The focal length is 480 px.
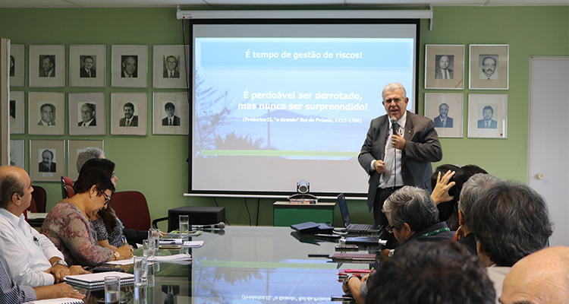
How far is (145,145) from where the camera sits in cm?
603

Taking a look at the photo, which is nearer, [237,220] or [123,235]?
[123,235]

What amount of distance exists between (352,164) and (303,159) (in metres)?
0.58

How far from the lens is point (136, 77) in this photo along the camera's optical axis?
599 centimetres

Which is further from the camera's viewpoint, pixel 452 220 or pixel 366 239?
pixel 366 239

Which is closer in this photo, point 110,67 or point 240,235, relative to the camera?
point 240,235

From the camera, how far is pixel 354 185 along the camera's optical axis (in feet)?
18.8

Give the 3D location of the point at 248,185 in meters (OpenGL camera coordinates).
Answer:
(-0.44, -0.41, -5.86)

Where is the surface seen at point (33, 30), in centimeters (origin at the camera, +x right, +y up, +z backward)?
(-319, 154, -611)

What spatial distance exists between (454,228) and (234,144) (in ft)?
11.8

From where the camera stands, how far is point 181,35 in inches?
233

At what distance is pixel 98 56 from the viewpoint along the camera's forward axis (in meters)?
6.02

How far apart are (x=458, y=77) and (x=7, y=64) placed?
4.67 metres

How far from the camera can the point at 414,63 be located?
18.4ft

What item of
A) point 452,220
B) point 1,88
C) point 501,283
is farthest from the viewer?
point 1,88

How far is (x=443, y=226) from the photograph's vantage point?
225 centimetres

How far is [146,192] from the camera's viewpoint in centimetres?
604

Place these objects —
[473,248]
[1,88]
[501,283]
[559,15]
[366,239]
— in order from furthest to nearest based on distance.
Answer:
[559,15]
[1,88]
[366,239]
[473,248]
[501,283]

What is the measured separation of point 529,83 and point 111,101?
5063 millimetres

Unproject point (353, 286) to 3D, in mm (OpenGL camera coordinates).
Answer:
(268, -522, -1878)

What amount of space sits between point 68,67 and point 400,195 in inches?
203

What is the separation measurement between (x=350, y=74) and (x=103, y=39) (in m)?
3.11

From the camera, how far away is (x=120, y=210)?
5328 millimetres
